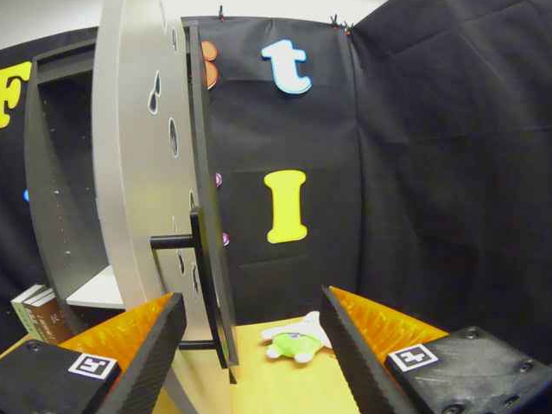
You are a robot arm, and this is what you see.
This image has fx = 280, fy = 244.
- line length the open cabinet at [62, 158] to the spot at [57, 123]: 103 mm.
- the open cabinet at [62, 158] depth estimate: 543 mm.
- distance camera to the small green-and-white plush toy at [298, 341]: 697 mm.
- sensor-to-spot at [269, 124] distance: 1078 mm.
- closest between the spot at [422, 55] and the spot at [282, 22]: The spot at [422, 55].
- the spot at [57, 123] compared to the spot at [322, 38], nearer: The spot at [57, 123].
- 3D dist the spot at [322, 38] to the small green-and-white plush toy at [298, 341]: 1385 mm.
